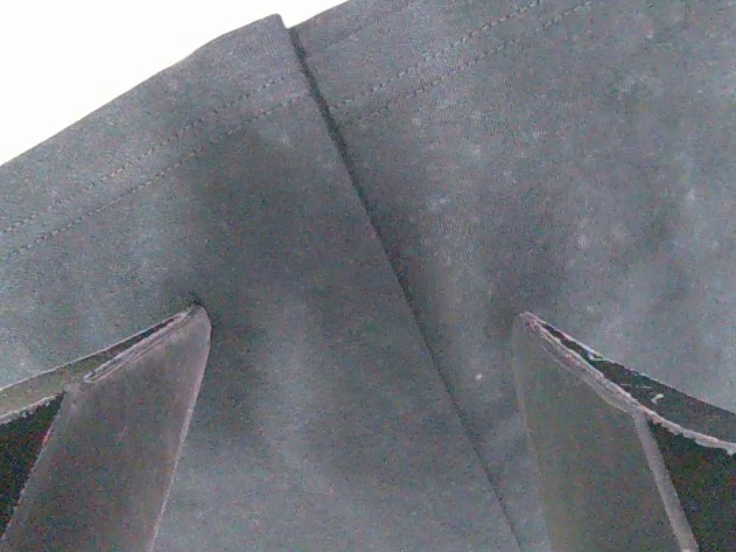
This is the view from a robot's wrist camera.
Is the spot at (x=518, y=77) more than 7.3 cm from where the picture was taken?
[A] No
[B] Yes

[B]

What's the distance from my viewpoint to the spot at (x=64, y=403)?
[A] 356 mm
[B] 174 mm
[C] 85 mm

[C]

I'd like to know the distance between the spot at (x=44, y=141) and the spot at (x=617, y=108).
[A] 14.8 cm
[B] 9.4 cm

[A]

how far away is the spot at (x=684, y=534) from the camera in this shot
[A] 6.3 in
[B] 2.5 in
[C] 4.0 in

[B]

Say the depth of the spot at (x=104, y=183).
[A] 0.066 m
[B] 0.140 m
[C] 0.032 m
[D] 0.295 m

[B]

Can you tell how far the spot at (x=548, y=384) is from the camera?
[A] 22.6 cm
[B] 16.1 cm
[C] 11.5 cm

[C]

